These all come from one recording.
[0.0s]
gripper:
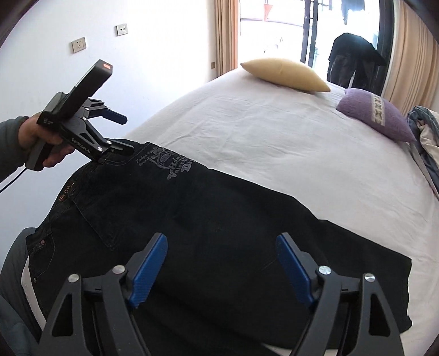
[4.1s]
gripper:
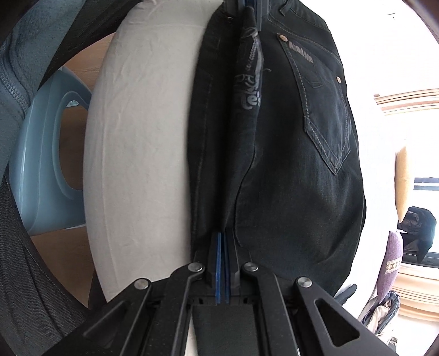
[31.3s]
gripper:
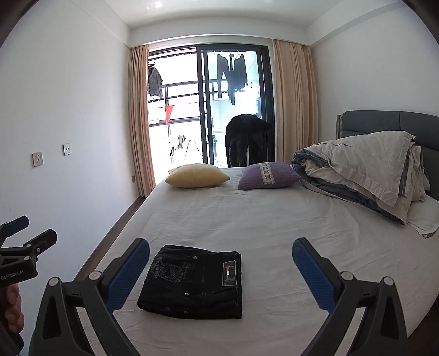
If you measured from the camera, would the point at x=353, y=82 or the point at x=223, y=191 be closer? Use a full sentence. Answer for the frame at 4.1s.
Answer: Comparing the point at x=353, y=82 and the point at x=223, y=191, the smaller distance from the camera belongs to the point at x=223, y=191.
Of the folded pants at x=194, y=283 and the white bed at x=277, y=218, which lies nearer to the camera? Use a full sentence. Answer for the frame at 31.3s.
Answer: For the folded pants at x=194, y=283 versus the white bed at x=277, y=218, closer to the camera is the folded pants.
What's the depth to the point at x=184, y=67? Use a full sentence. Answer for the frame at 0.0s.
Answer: The distance from the camera to the point at x=184, y=67 is 1491 millimetres.
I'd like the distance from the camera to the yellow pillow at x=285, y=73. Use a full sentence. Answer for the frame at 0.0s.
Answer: The range from the camera to the yellow pillow at x=285, y=73 is 713 millimetres.
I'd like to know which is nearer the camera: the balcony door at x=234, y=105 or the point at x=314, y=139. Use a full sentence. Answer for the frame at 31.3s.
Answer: In the depth comparison of the balcony door at x=234, y=105 and the point at x=314, y=139, the closer one is the point at x=314, y=139.
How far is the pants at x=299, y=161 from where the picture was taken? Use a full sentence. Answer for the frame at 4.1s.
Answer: The z-distance from the camera to the pants at x=299, y=161 is 140 millimetres.
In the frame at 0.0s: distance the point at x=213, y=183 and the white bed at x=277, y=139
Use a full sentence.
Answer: The white bed at x=277, y=139 lies at a distance from the point at x=213, y=183 of about 229 millimetres.
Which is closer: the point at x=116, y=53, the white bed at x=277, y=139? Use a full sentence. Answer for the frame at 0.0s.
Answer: In the comparison between the point at x=116, y=53 and the white bed at x=277, y=139, the closer to the camera is the white bed at x=277, y=139.
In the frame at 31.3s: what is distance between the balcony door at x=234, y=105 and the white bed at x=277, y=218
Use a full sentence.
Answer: The direct distance between the balcony door at x=234, y=105 and the white bed at x=277, y=218 works out to 2671 millimetres.
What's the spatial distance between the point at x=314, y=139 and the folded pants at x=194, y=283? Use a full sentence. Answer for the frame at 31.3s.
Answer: The point at x=314, y=139 and the folded pants at x=194, y=283 sit about 2823 millimetres from each other.
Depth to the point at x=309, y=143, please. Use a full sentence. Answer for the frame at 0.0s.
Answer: The range from the camera to the point at x=309, y=143 is 423 millimetres.
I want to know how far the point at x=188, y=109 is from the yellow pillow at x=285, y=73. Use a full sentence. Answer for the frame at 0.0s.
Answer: The Euclidean distance from the point at x=188, y=109 to the yellow pillow at x=285, y=73 measures 552 millimetres.
